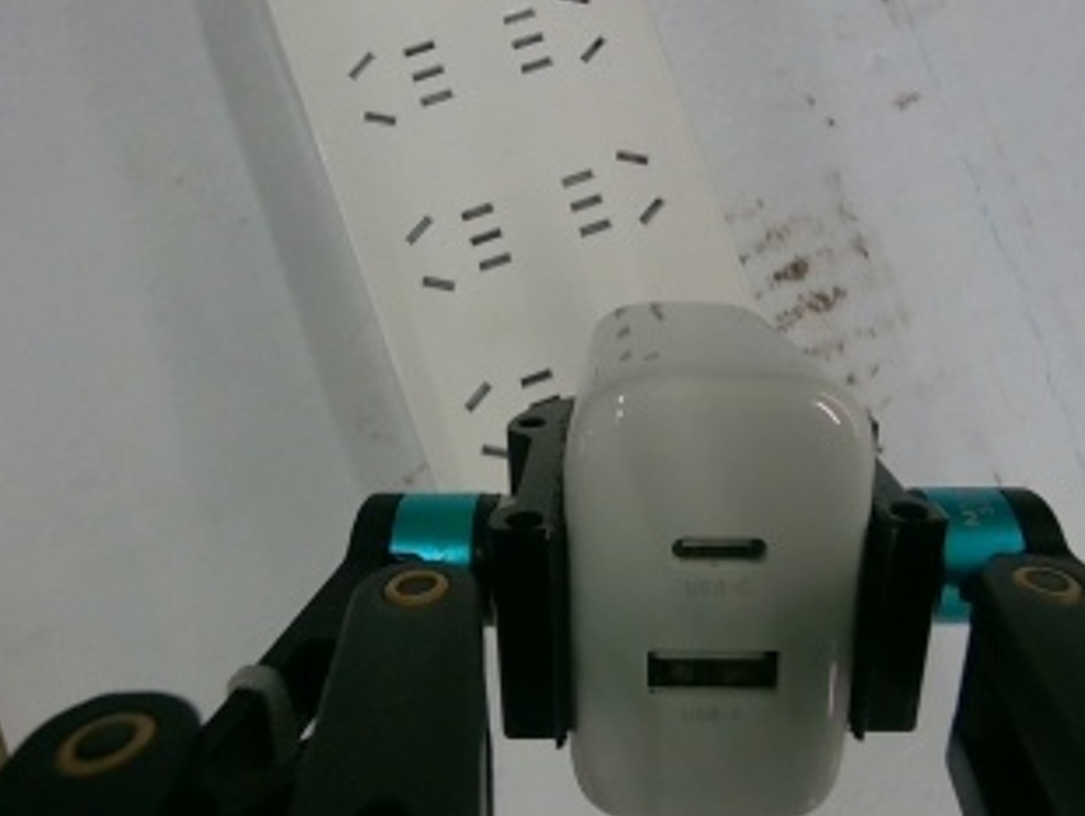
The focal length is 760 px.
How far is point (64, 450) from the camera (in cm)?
20.1
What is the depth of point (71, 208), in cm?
20.3
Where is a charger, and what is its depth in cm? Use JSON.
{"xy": [722, 604], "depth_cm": 7.7}
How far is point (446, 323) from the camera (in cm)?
17.9
